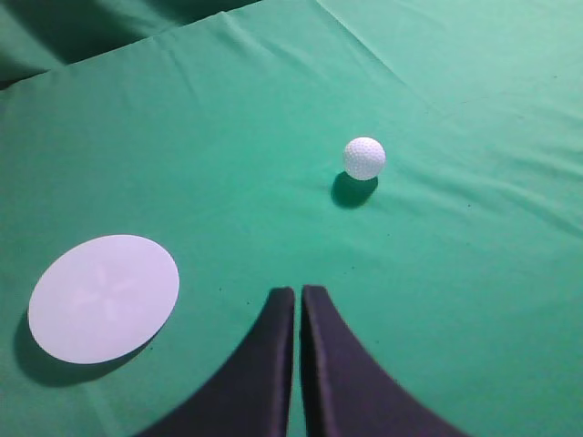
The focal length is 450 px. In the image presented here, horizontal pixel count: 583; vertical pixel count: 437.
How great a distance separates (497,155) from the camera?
0.43 meters

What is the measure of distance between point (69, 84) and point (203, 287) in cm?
39.5

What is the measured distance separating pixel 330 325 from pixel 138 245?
0.34 m

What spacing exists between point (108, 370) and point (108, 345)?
18 millimetres

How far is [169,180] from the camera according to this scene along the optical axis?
0.47 metres

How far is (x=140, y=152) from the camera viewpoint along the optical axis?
0.50 metres

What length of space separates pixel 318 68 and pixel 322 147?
141 millimetres

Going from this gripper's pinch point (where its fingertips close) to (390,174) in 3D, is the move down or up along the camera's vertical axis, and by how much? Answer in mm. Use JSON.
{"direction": "up", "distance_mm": 60}

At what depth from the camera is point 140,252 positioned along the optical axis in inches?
15.78

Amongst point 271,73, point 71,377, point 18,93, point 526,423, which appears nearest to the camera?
point 526,423

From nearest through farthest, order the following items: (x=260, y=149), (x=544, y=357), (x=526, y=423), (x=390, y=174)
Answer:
(x=526, y=423)
(x=544, y=357)
(x=390, y=174)
(x=260, y=149)

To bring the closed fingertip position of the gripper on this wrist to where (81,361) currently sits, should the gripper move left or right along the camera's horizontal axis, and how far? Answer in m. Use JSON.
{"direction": "left", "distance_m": 0.160}

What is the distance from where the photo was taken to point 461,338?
1.057ft

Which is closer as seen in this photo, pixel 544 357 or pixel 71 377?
pixel 544 357

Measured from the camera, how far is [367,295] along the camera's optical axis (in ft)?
1.16

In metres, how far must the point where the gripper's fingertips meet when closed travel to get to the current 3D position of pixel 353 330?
0.23

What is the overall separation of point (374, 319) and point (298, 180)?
160mm

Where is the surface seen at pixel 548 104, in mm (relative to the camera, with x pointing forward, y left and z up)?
(462, -263, 102)

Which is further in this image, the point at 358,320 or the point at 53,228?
the point at 53,228

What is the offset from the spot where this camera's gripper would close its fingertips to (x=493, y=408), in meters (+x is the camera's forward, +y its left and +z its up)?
(0.170, -0.127, -0.100)

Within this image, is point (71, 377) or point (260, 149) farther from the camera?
point (260, 149)

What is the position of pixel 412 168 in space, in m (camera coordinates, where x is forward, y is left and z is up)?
(0.430, -0.116, 0.033)

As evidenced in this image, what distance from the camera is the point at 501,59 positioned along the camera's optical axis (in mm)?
520

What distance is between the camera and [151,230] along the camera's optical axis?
424 millimetres

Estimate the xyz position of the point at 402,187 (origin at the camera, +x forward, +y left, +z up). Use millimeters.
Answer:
(418, -103, 15)

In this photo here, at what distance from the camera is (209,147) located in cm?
49.0

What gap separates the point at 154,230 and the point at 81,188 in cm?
11.2
